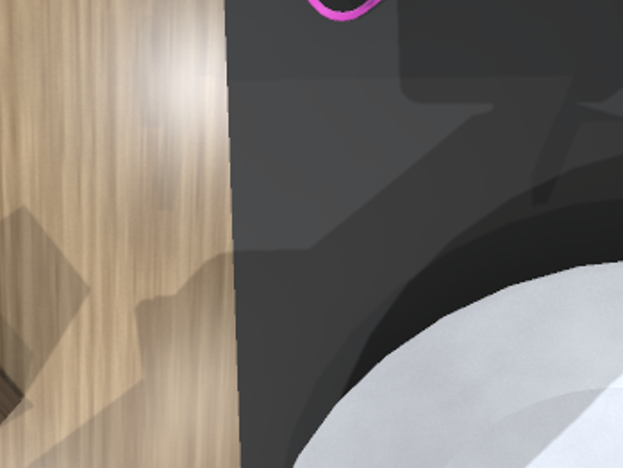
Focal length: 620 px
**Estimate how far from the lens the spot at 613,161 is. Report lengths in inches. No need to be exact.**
The depth is 7 inches.

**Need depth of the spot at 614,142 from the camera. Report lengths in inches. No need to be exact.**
About 7 inches.

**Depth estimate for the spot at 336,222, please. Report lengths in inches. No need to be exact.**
That's 8 inches.

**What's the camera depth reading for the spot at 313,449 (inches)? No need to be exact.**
Close to 8 inches.

